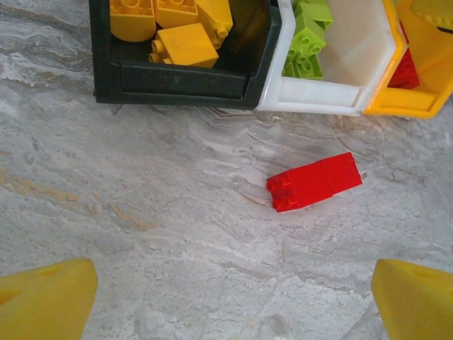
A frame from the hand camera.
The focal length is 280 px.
If the centre marker had to be moved to sit on the white bin at x=354, y=71, should the marker go right or left?
A) left
B) right
B)
Viewing the camera frame through a mirror by mistake, on which side of the gripper would the red lego at x=314, y=182 seem to be, right or left?
A) left
B) right
A)
